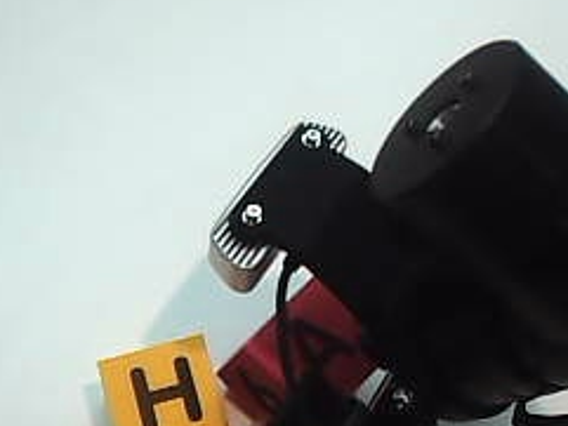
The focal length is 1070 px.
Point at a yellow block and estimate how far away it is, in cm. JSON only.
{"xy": [161, 391], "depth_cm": 48.1}
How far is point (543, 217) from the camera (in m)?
0.308
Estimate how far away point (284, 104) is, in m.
0.605
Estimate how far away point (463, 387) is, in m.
0.397
